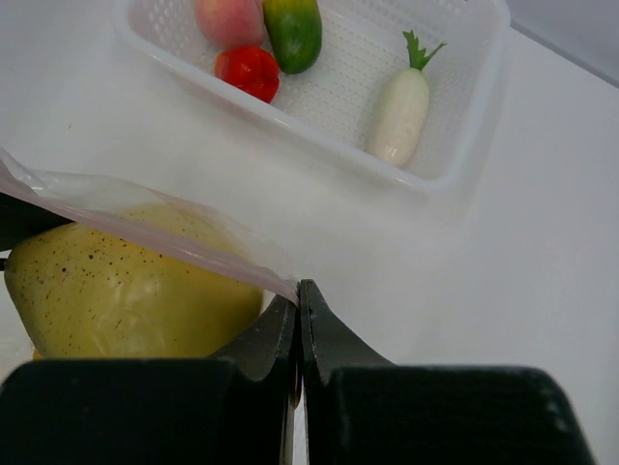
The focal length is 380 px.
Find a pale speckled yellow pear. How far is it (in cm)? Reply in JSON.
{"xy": [93, 294], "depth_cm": 11.4}
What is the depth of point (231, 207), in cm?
41.2
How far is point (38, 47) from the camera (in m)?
0.41
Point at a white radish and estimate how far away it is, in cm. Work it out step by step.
Location: (404, 99)
Edges: (383, 92), (428, 105)
Size in the image = √((428 - 383)² + (105 - 92)²) = 47 px
Real size ≈ 5.2 cm
Depth = focal length · real size / size in the image = 380 · 5.2 / 47 = 42.0 cm
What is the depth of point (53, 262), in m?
0.12
